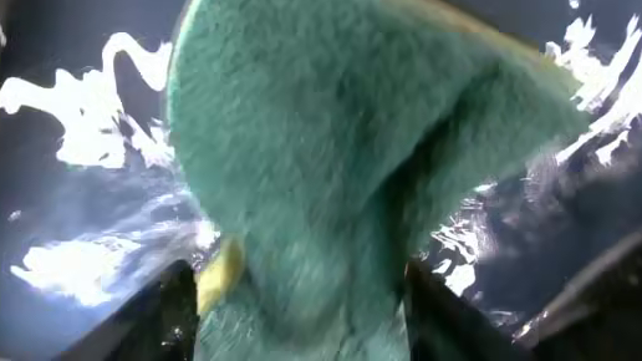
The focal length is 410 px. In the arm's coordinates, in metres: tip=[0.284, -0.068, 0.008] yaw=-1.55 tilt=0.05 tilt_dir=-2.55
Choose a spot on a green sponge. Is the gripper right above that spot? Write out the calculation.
Green sponge: pixel (336, 137)
Spot straight below the gripper: (297, 280)
Offset right in the image ≈ 0.009 m
Offset up in the image ≈ 0.034 m
Image right, in the arm's axes = (cos(yaw), sin(yaw)) = (cos(-1.55), sin(-1.55)) = (0.021, -1.000)
Image up, in the arm's axes = (-sin(yaw), cos(yaw)) = (1.000, 0.021)
Move = offset right * image right + offset up * image up = 0.009 * (0.021, -1.000) + 0.034 * (1.000, 0.021) = (0.034, -0.008) m
Target = tip + move = (0.284, -0.068) + (0.034, -0.008) = (0.318, -0.076) m
Distance to move = sqrt(0.034^2 + (-0.008)^2) = 0.035 m
Lined up (within 0.02 m)? 0.035 >= 0.02, so no
